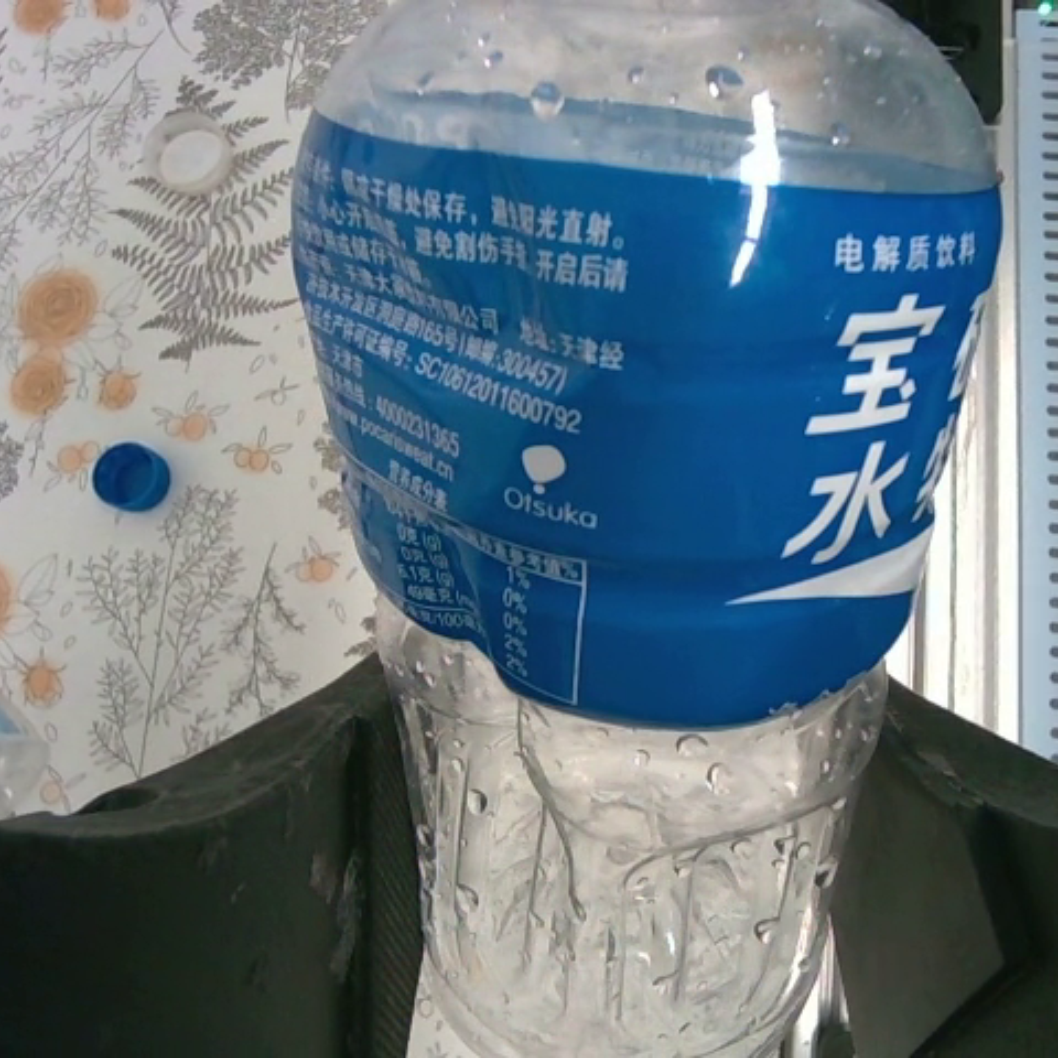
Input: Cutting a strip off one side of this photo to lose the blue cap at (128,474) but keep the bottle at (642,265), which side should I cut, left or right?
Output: Left.
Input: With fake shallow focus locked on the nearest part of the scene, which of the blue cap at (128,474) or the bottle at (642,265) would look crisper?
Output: The bottle.
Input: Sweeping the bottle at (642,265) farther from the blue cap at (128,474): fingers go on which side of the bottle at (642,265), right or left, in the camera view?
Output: Left.
